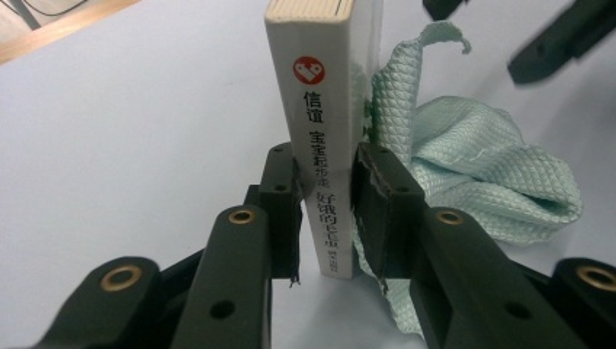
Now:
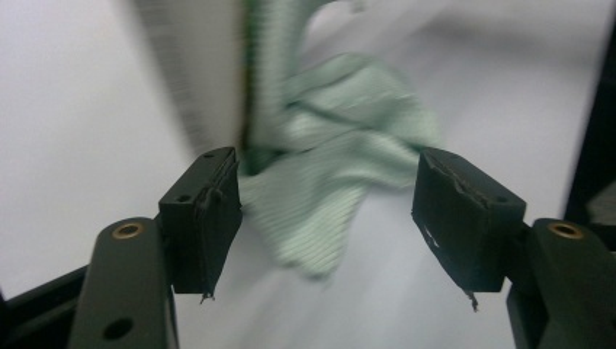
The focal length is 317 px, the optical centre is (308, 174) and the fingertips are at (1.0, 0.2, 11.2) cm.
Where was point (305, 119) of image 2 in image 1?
[422, 173]
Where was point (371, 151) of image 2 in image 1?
[485, 205]
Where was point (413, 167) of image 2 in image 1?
[540, 224]
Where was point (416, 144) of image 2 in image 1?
[543, 200]
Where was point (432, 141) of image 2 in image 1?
[567, 198]
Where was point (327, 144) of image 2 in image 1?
[440, 199]
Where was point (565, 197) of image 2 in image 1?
out of view
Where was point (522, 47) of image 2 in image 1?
out of view
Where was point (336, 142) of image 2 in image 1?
[450, 195]
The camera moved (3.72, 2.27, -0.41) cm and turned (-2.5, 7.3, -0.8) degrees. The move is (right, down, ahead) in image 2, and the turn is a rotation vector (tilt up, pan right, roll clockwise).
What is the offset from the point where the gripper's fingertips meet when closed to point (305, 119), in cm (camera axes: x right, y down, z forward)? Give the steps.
Match in image 1: (422, 173)
Lens distortion: small
With the camera's turn undone = (422, 173) rotated by (2.5, -7.3, 0.8) degrees = (378, 161)
Disparity in x = 378 − 305 = 73 px
Pixels from centre = 378 − 308 = 70 px
Depth = (focal length × move right − pixels from centre × move ahead) / disparity = (317 × 3.72 − 70 × (-0.41)) / 73 = (1179.24 − (-28.7)) / 73 = 1207.94 / 73 = 16.5 cm
Right of the camera = (x − centre x) × depth / focal length = (305 − 308) × 16.5 / 317 = -0.2 cm
Down from the camera = (y − centre y) × depth / focal length = (119 − 174) × 16.5 / 317 = -2.9 cm
Offset = (right, down, depth) − fingertips = (-0.2, -2.9, 16.5) − (1.0, 0.2, 11.2) = (-1.2, -3.1, 5.3) cm
If I closed now, would that point be between the fingertips? no
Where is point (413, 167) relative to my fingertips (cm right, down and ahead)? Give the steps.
Match in image 1: (540, 224)
Lens distortion: small
With the camera's turn undone = (540, 224) rotated by (2.5, -7.3, 0.8) degrees = (481, 209)
Disparity in x = 481 − 413 = 68 px
Pixels from centre = 481 − 308 = 173 px
Depth = (focal length × move right − pixels from centre × move ahead) / disparity = (317 × 3.72 − 173 × (-0.41)) / 68 = (1179.24 − (-70.93)) / 68 = 1250.17 / 68 = 18.4 cm
Right of the camera = (x − centre x) × depth / focal length = (413 − 308) × 18.4 / 317 = 6.1 cm
Down from the camera = (y − centre y) × depth / focal length = (167 − 174) × 18.4 / 317 = -0.4 cm
Offset = (right, down, depth) − fingertips = (6.1, -0.4, 18.4) − (1.0, 0.2, 11.2) = (5.1, -0.6, 7.2) cm
If I closed now, would that point be between the fingertips? no
